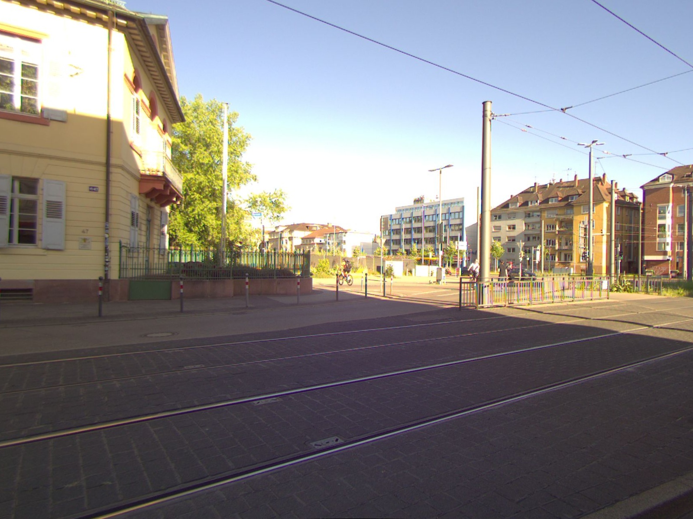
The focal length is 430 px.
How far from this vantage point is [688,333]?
8.45 m

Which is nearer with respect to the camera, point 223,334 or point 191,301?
point 223,334

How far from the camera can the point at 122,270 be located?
1480 cm

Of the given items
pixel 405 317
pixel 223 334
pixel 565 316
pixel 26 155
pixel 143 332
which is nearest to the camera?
pixel 223 334

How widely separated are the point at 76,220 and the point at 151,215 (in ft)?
19.7

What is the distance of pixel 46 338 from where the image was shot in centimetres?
789

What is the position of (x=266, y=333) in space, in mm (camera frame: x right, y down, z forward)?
(-1496, 1330, 8040)

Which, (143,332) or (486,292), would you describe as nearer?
(143,332)

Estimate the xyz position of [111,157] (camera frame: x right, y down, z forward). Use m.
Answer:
(-7.56, -3.16, 14.05)

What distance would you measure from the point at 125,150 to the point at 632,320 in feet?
53.4

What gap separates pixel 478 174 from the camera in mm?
13768

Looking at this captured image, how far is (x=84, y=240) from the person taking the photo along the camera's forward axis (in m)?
13.8

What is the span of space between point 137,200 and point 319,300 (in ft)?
26.7

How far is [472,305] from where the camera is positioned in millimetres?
12847

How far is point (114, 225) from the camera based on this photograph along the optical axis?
14175 mm

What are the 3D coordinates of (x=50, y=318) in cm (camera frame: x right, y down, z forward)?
(-687, 133, 1015)

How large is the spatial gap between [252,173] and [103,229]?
50.0 metres

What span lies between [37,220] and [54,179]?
130 cm

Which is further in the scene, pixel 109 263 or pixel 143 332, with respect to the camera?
pixel 109 263

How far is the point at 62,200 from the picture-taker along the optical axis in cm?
1344

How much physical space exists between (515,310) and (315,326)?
6434 millimetres

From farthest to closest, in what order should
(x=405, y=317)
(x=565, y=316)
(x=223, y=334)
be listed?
(x=565, y=316), (x=405, y=317), (x=223, y=334)

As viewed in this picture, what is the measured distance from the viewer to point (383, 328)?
8907 millimetres
